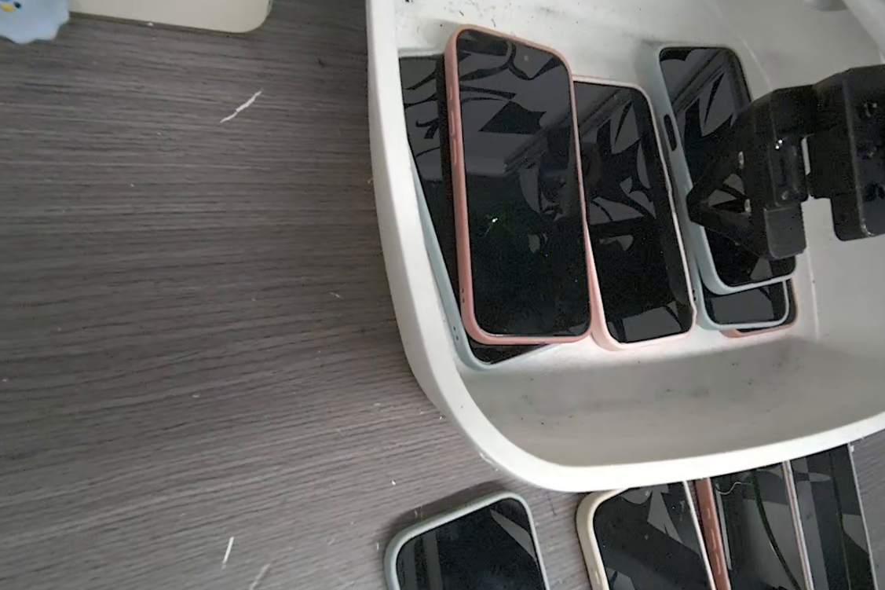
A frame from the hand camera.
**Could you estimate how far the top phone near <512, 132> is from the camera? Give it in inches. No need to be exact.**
Roughly 10 inches.

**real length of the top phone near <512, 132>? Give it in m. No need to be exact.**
0.15 meters, roughly.

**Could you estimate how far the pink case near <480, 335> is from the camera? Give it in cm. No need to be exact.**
25 centimeters.

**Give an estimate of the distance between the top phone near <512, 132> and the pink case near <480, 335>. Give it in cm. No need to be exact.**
About 10 centimeters apart.

